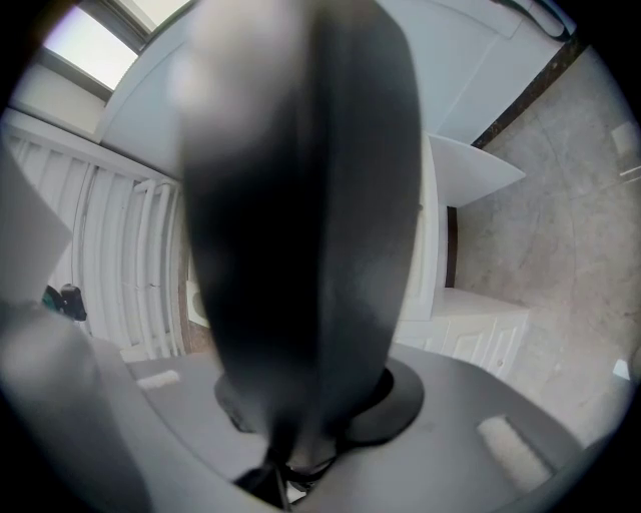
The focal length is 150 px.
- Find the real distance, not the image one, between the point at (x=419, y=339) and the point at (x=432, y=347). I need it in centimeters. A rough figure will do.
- about 7 cm
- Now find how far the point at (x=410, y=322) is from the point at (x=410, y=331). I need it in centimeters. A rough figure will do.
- about 3 cm
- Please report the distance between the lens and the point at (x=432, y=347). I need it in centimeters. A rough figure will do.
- about 37 cm
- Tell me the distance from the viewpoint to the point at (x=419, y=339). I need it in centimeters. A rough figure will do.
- about 38 cm
